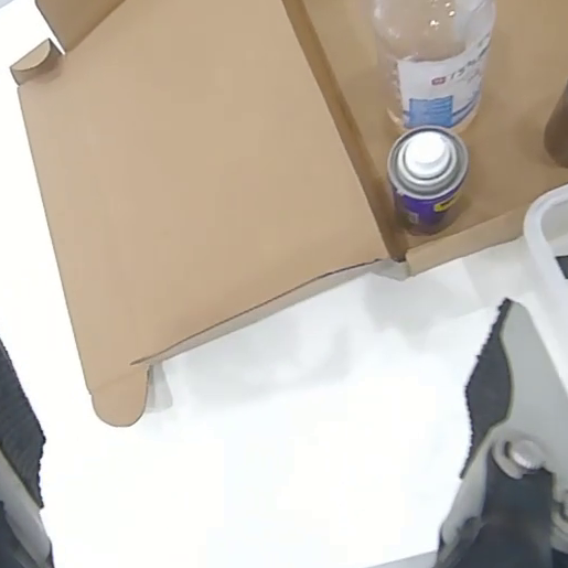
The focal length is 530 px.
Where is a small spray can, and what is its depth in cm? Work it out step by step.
Pixel: (429, 160)
Edge pixels: (389, 180), (463, 180)
Apparent span = 463 − 389 = 74 px
Real span ≈ 4.0 cm
Distance = focal length × real span ÷ apparent span = 530 × 4.0 ÷ 74 = 28.6 cm
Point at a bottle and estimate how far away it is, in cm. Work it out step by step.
Pixel: (433, 7)
Edge pixels: (372, 8), (494, 6)
Apparent span = √((494 − 372)² + (8 − 6)²) = 122 px
Real span ≈ 6.1 cm
Distance = focal length × real span ÷ apparent span = 530 × 6.1 ÷ 122 = 26.5 cm
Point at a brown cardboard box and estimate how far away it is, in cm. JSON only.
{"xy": [213, 132], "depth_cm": 39.7}
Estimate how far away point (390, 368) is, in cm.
38.0
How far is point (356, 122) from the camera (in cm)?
41.1
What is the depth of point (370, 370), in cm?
38.4
